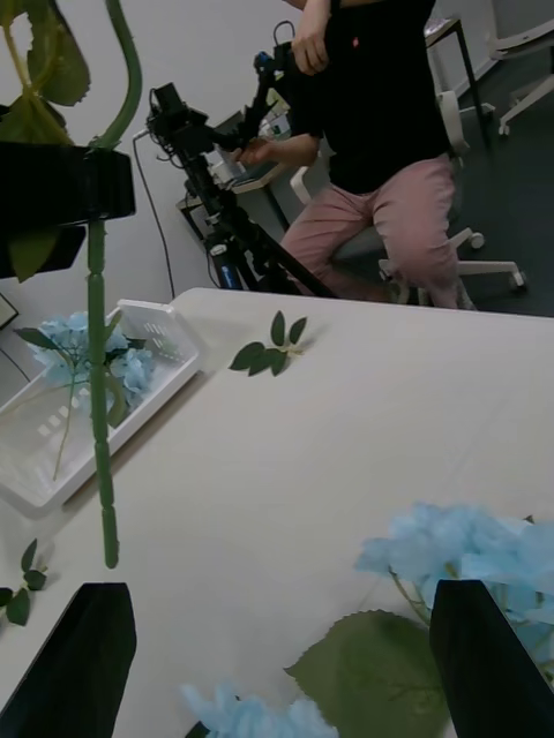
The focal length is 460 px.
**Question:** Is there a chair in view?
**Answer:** Yes

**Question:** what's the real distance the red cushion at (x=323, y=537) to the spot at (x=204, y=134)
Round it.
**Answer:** Not in view

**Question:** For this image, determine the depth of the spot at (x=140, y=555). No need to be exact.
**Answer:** 517mm

